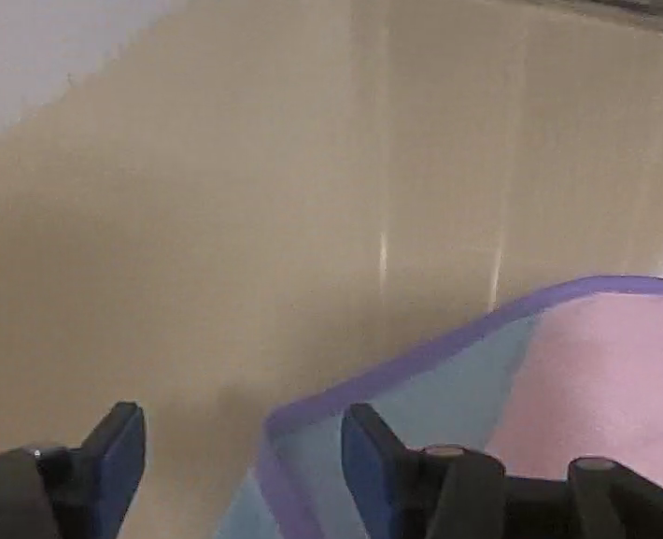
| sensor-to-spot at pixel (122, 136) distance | 39.7 centimetres. |
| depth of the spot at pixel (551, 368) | 25.9 centimetres. |
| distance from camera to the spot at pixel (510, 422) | 24.1 centimetres. |
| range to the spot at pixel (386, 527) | 10.3 centimetres. |
